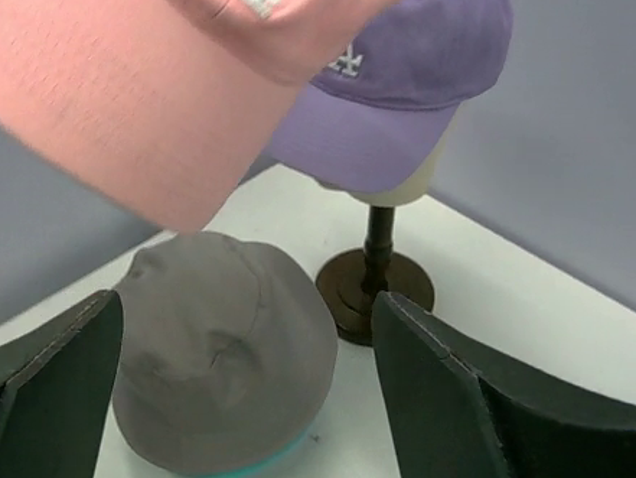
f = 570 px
Between the claim that the pink cap located at (x=144, y=22) is further left than the lilac brim and the claim that the lilac brim is further left than the pink cap located at (x=144, y=22), which is correct, the first claim or the second claim?
A: the first claim
B: the second claim
A
If a tool must reach the grey hat from the side facing the lilac cap located at (x=369, y=119), is that right or left, from the camera's view?
A: right
B: left
A
Quick one: tapping the lilac cap located at (x=369, y=119) to move it farther from the pink cap located at (x=144, y=22). right or left side, as seen in the image?
A: right
B: left
B
If two balls were rolled at equal speed straight from the camera, one to the lilac brim and one to the pink cap located at (x=144, y=22), which object would be hit first, the pink cap located at (x=144, y=22) or the lilac brim?
A: the lilac brim
B: the pink cap
B
Tapping the grey hat on its left side as the camera sees it: will that move the grey hat away from the lilac brim?
A: yes
B: no
B
Would a camera move just long enough to touch the pink cap located at (x=144, y=22) be too short to touch the grey hat?
A: no
B: yes
B
